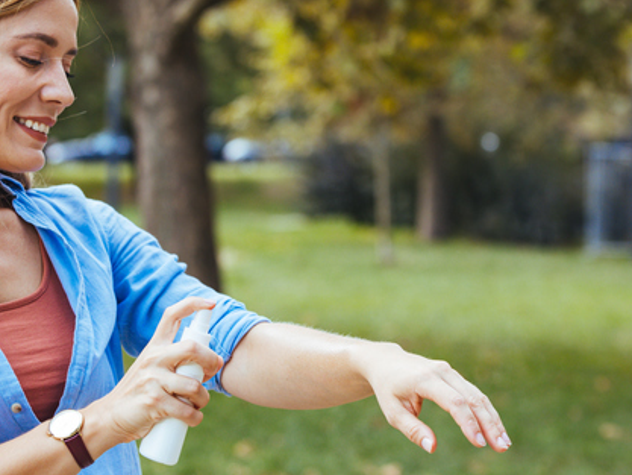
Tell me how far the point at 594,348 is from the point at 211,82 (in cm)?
2199

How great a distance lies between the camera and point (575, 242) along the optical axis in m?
23.7

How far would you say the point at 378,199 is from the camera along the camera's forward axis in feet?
82.2

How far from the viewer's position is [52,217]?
1.76 m

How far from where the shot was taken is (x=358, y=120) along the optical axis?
1737cm

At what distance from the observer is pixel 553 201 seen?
2310 cm

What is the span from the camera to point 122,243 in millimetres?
1918

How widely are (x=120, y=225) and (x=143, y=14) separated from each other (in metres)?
6.66

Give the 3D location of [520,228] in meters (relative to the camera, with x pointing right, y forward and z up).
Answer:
(4.72, 23.32, 0.21)

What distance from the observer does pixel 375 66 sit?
9.36 metres

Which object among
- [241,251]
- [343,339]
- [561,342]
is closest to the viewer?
[343,339]

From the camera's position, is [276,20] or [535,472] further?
[276,20]

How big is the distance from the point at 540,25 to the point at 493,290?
680 centimetres

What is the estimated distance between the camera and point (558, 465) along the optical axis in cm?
594

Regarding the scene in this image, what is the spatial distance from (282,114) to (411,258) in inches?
393

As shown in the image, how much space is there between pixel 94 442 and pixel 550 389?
6.87 m

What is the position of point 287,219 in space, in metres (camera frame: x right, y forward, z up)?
(-0.79, 27.79, 0.50)

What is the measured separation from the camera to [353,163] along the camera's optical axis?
25.5 metres

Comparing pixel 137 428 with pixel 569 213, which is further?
pixel 569 213

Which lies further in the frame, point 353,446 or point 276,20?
point 276,20

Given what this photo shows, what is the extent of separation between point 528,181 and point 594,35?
16.3 m

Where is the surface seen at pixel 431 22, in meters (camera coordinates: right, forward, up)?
(0.89, 7.80, 1.66)

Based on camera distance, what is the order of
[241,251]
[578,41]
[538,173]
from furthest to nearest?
1. [538,173]
2. [241,251]
3. [578,41]
